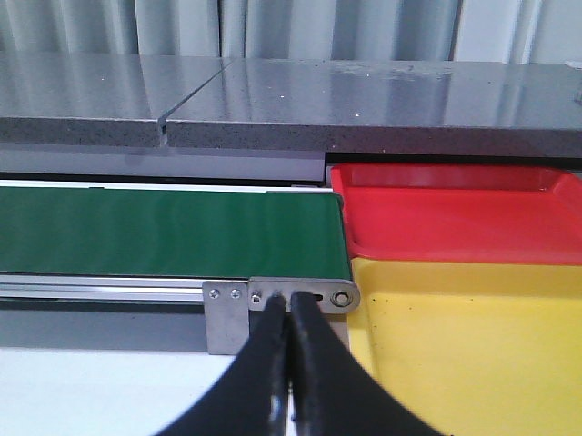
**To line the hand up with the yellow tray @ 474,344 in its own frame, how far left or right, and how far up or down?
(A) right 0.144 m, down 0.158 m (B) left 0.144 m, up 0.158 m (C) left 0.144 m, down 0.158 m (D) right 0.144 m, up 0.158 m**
(A)

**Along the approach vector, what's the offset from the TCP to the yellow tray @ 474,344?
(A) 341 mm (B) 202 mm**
(B)

